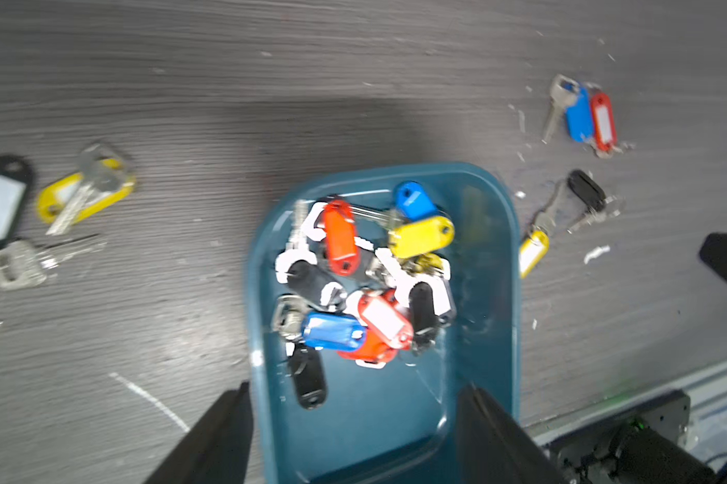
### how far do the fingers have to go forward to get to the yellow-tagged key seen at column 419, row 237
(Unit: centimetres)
15.3 centimetres

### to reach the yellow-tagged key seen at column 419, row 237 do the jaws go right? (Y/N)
Y

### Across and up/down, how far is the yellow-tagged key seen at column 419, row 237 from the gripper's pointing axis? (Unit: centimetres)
5.4 centimetres right; 3.7 centimetres down

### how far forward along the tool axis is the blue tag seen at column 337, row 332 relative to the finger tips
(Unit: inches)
4.6 inches

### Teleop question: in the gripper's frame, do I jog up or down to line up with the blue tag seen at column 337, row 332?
down

